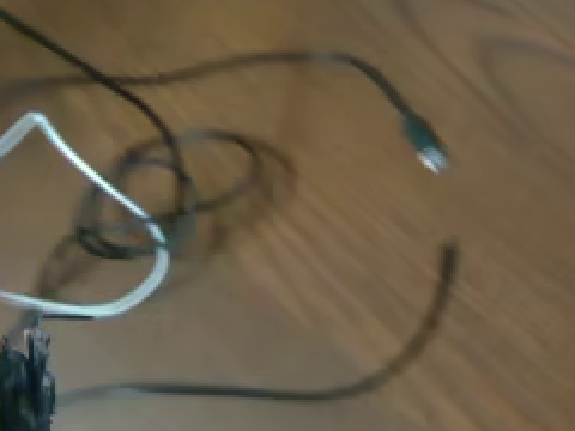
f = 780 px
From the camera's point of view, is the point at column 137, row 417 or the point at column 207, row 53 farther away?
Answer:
The point at column 207, row 53
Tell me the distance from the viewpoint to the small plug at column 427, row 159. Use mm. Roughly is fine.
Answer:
552 mm
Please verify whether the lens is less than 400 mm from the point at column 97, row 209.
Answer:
Nope
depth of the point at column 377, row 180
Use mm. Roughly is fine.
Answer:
552 mm
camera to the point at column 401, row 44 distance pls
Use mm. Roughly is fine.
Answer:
589 mm
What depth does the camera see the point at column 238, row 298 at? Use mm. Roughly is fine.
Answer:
533 mm
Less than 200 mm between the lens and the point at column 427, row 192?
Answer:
Nope
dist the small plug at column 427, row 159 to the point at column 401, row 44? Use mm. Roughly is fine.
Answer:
100 mm
